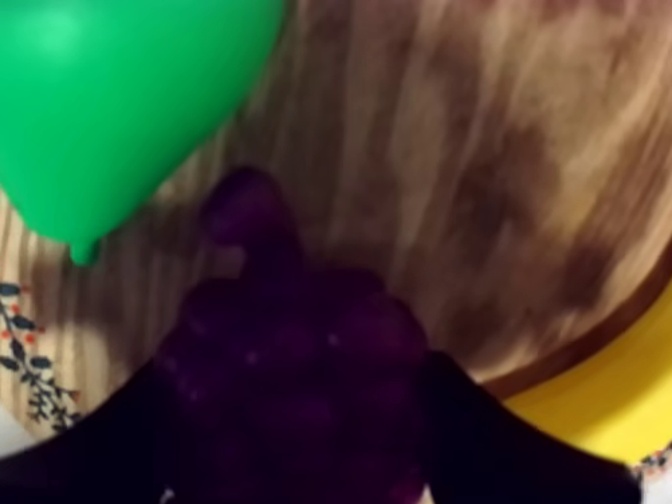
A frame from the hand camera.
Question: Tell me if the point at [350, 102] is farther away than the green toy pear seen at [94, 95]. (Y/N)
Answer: Y

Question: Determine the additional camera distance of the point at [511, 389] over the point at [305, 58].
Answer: approximately 3.7 centimeters

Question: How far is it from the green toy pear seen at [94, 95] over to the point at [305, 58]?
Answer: approximately 5.5 centimeters

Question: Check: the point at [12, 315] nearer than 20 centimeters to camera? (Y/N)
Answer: Y

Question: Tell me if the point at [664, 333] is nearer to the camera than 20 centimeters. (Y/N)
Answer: Y

